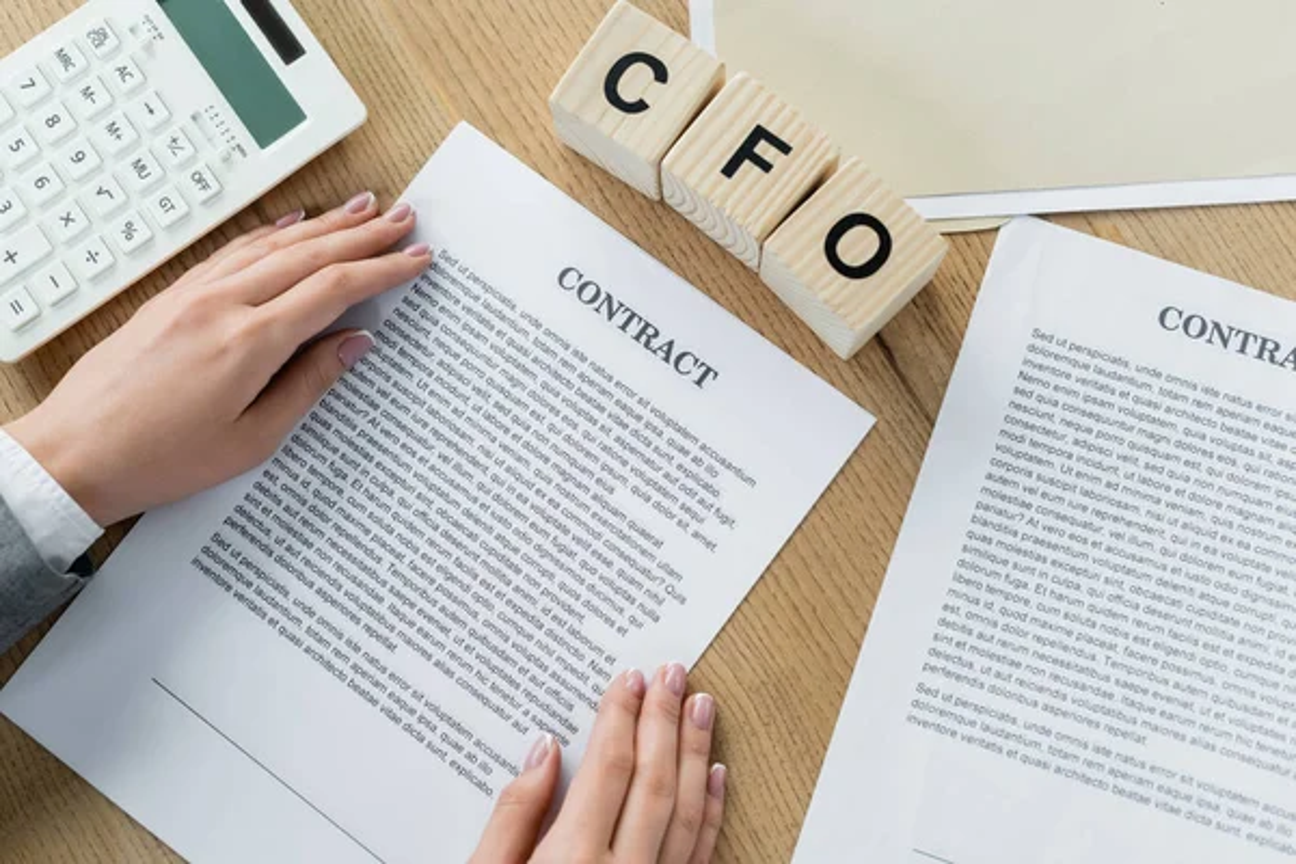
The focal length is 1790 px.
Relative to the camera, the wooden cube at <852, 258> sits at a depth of 0.624 m.
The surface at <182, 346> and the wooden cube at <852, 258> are 0.243 m apart.
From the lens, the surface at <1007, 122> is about 0.662 m away.
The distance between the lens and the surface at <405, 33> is 0.675 m.
